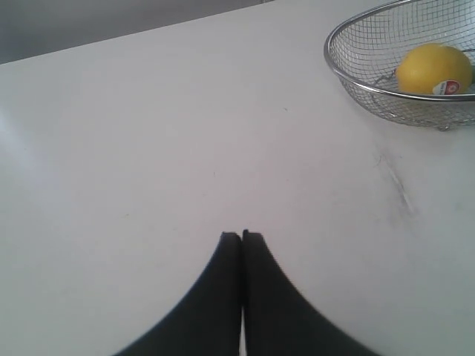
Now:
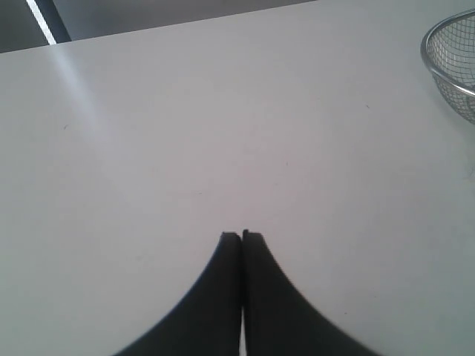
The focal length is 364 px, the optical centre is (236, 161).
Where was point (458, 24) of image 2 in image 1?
[356, 25]
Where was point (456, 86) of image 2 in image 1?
[357, 84]
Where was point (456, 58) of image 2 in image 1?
[358, 56]
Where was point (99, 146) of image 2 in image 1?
[17, 178]
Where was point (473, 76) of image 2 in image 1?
[375, 71]
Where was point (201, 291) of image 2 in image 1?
on the gripper
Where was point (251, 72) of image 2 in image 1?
[174, 85]
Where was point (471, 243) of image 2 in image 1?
[384, 225]
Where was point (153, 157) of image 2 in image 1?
[77, 183]
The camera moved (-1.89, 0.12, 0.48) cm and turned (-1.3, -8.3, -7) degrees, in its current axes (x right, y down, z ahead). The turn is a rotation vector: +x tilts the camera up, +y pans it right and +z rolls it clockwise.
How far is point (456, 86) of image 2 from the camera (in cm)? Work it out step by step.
In image 1: (357, 84)
Lens distortion: small
With the camera's turn undone = (357, 84) rotated by (1.3, 8.3, 7) degrees = (430, 90)
Parallax in x = 430 − 456 = -26 px
Pixels from centre = 430 − 236 = 194 px
Depth = (focal length × move right − pixels from centre × move ahead) ÷ parallax = (364 × (-1.89) − 194 × 0.48) ÷ (-26) = (-687.96 − 93.12) ÷ (-26) = -781.08 ÷ (-26) = 30.0 cm
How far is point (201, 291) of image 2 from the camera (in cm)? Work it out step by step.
In image 1: it moves with the camera, so can't triangulate
Depth ≈ 8.1 cm
